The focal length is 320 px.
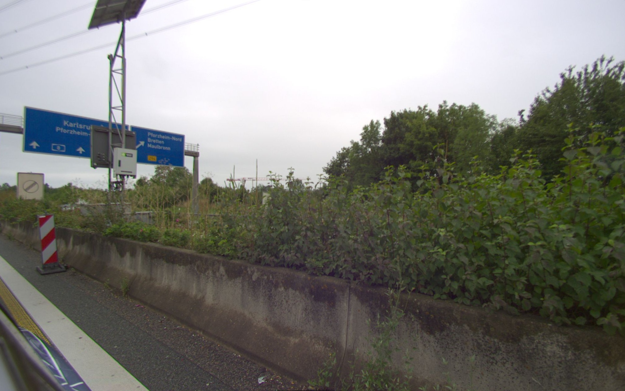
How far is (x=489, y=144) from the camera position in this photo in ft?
88.3

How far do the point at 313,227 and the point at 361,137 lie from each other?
1336 inches

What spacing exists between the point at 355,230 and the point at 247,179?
7.50 ft

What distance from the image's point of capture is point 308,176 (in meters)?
3.53

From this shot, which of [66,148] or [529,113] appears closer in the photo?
[529,113]

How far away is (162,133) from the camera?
40.7 metres

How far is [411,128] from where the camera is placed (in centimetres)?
3234

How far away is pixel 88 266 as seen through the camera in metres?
6.51

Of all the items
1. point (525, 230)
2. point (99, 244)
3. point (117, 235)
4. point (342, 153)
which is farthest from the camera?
point (342, 153)

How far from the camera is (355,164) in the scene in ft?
118

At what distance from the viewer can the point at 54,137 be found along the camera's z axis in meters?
32.5

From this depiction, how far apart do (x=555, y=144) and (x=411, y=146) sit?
1184 centimetres

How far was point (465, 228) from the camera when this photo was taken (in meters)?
2.34

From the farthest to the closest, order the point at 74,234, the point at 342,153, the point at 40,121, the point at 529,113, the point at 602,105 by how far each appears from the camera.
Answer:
the point at 342,153 > the point at 40,121 > the point at 529,113 > the point at 602,105 > the point at 74,234

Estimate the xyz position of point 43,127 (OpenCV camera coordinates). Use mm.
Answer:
(-25921, -6391, 31905)

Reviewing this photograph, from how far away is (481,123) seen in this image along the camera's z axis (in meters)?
26.8

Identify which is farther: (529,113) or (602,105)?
(529,113)

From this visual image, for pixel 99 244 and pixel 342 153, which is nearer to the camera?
pixel 99 244

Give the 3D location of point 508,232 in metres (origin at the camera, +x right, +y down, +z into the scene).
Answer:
(1.34, 0.25, 2.17)

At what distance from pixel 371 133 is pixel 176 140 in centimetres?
2497

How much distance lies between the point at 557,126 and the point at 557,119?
21.9 inches

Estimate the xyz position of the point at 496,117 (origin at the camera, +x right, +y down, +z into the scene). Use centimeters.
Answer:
(1477, -580, 2539)

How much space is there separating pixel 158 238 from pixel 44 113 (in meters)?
36.2
